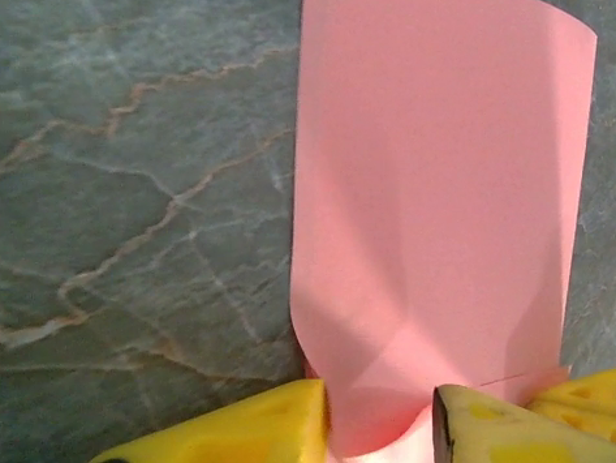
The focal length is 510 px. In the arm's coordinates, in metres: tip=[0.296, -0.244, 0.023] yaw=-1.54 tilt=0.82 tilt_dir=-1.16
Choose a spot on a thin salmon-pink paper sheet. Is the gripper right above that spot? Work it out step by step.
Thin salmon-pink paper sheet: at (446, 82)
Spot straight below the gripper: (343, 392)
Gap right in the picture ≈ 0.030 m
Gap up in the picture ≈ 0.060 m
Picture right, in the arm's axes = (cos(yaw), sin(yaw)) = (cos(-1.54), sin(-1.54)) = (0.031, -1.000)
Picture up, in the arm's axes = (-sin(yaw), cos(yaw)) = (1.000, 0.031)
Move = gap right × picture right + gap up × picture up = 0.030 × (0.031, -1.000) + 0.060 × (1.000, 0.031) = (0.061, -0.028) m
New position = tip + move = (0.296, -0.244) + (0.061, -0.028) = (0.357, -0.272) m
Distance to move = √(0.061² + (-0.028)²) = 0.067 m
Lined up (within 0.02 m)? 0.067 ≥ 0.02, so no
